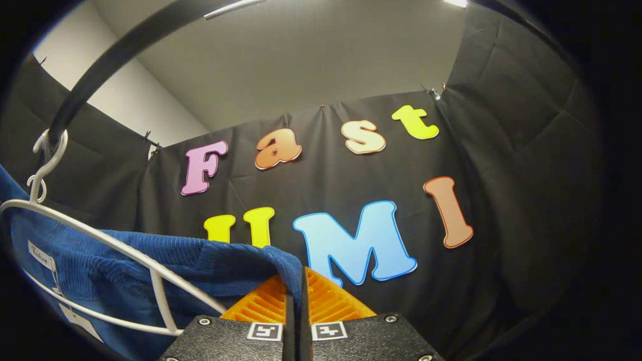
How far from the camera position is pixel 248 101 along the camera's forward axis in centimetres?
233.9

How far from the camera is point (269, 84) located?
2149mm

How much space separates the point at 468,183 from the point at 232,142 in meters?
1.12

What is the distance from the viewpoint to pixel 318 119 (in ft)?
3.28

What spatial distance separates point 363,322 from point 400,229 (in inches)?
22.87

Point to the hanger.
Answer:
[111, 245]

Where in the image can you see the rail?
(150, 28)

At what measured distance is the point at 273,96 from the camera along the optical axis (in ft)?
7.69

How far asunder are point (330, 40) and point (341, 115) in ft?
4.87

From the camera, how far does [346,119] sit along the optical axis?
0.96m

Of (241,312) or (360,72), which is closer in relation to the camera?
(241,312)

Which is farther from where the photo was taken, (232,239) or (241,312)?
(232,239)

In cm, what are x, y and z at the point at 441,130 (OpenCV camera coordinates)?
(56.5, -25.2, 80.0)

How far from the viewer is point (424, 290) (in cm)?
46.3

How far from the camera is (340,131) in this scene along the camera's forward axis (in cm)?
91.1

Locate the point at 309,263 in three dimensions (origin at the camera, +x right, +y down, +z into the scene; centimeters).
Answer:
(-2.8, 28.9, 57.9)

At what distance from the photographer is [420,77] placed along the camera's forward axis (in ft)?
7.32

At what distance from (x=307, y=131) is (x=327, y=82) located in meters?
1.72

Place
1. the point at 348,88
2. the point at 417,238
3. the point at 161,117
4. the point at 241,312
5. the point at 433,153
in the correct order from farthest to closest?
the point at 348,88, the point at 161,117, the point at 433,153, the point at 417,238, the point at 241,312
